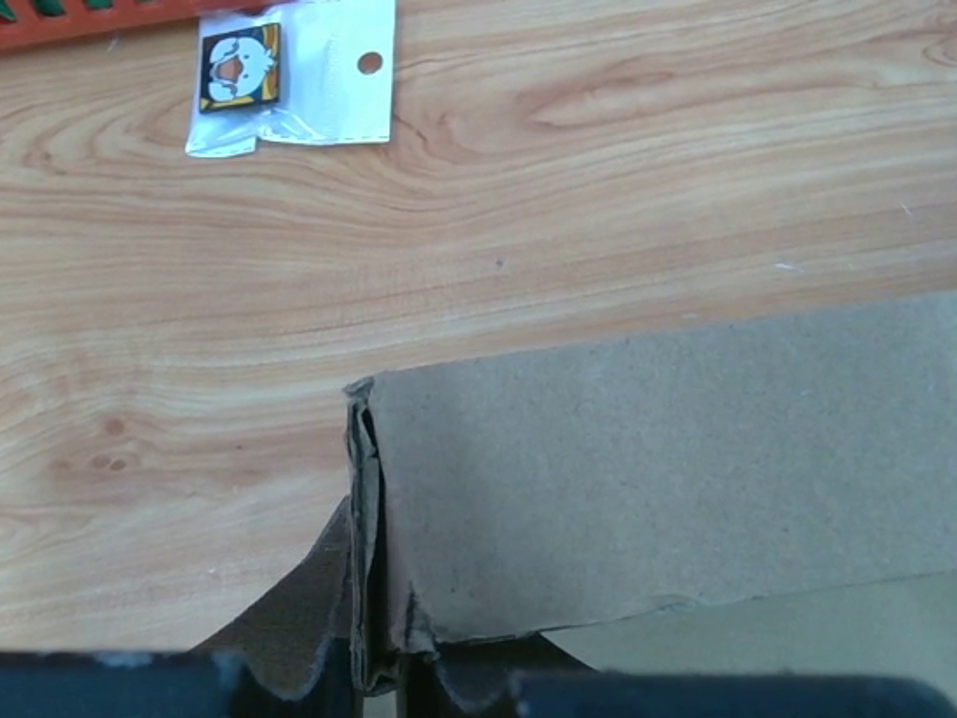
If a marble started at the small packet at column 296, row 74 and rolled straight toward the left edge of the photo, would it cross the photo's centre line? no
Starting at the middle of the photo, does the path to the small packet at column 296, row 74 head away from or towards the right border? away from
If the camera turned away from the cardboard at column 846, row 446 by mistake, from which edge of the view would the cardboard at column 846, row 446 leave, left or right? right
